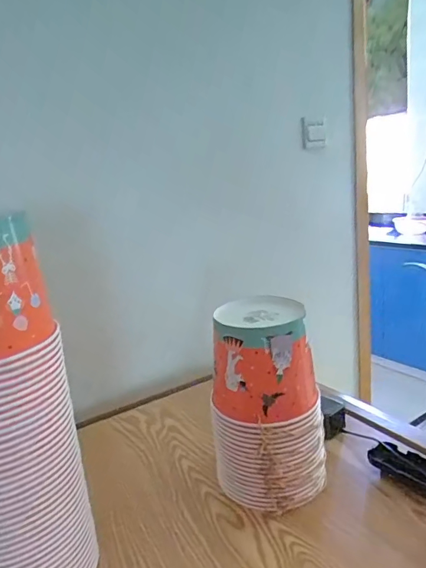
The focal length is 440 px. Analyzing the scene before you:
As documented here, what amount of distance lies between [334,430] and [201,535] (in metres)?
0.284

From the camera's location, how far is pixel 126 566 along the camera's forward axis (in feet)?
1.776

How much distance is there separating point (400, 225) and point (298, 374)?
220.8 centimetres

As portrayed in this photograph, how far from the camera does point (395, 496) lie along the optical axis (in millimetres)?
615

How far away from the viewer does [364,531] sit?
1.861ft

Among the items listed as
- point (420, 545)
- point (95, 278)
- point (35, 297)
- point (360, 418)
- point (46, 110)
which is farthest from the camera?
point (95, 278)

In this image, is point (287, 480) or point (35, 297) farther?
point (287, 480)

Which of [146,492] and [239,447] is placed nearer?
[239,447]

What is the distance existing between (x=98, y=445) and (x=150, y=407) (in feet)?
0.510

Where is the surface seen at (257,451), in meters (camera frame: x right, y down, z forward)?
(0.059, 0.223, 0.582)

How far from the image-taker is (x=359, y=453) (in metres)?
0.695

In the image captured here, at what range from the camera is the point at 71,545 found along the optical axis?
1.658ft

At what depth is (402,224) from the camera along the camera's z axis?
2.530 m

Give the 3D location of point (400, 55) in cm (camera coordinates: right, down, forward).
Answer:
(93.5, -113.8, 217.6)

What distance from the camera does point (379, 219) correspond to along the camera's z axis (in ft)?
9.088

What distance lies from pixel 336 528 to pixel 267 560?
10.4cm

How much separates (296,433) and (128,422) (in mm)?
397

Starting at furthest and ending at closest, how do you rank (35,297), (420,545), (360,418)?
(360,418)
(420,545)
(35,297)

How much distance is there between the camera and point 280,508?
59.7 cm

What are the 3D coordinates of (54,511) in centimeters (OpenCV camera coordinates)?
(-18.2, 26.1, 50.4)

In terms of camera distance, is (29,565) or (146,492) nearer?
(29,565)

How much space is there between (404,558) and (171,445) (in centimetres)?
39.7

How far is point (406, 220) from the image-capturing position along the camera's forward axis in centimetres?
253.2
